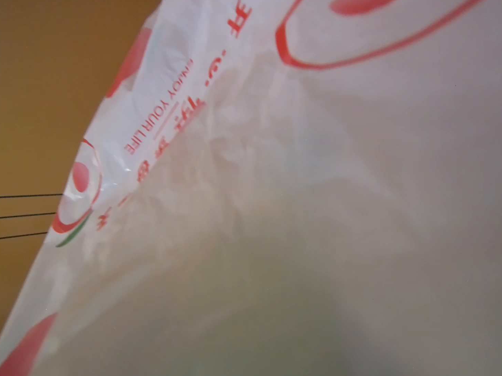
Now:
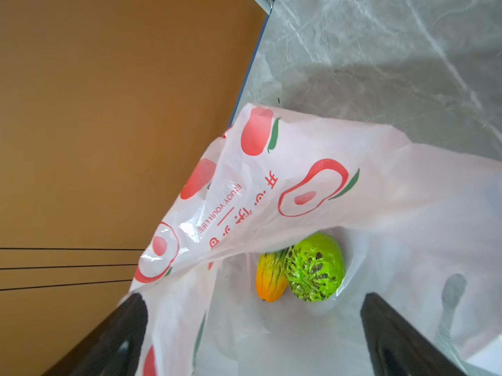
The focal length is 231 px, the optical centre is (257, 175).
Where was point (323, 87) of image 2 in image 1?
out of view
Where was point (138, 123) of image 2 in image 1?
[86, 28]
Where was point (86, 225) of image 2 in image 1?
[59, 168]
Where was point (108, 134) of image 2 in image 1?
[47, 47]
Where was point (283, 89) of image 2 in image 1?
out of view
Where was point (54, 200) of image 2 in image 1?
[6, 142]
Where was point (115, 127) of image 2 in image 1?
[54, 36]
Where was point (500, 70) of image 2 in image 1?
out of view
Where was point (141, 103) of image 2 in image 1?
out of view
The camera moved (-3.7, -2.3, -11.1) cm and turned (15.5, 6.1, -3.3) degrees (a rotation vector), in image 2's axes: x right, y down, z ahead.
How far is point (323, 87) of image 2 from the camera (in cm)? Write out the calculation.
Same point in image 1: out of view, so can't triangulate
Depth ≈ 36.2 cm
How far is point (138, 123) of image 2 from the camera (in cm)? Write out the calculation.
Same point in image 1: (86, 28)
Lens distortion: small, but non-square pixels can throw off triangulation
Depth ≈ 45.5 cm
